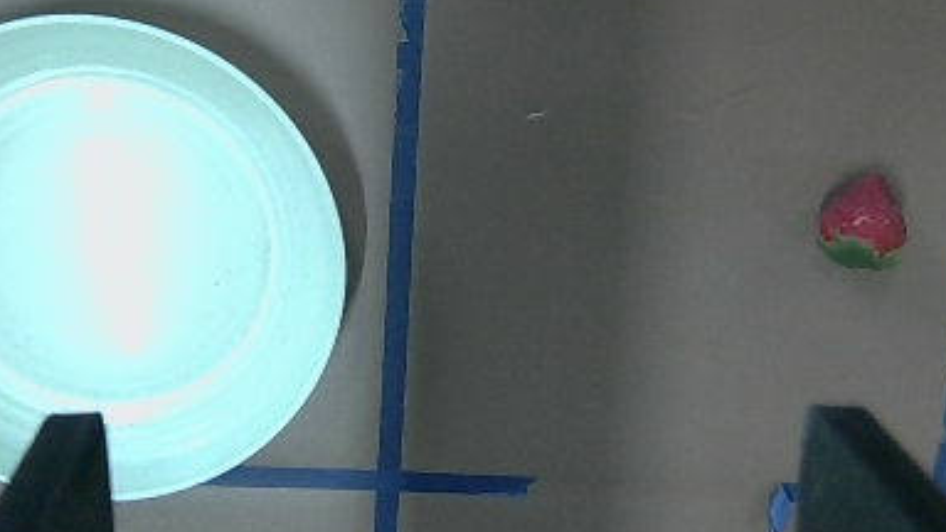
From the camera's view, to reach the strawberry located at [861, 222], which way must the plate located at [84, 217] travel horizontally? Return JSON.
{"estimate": "right"}
would the gripper's fingertips end up short of the strawberry located at [861, 222] after going 10 centimetres forward? Return JSON.
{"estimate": true}
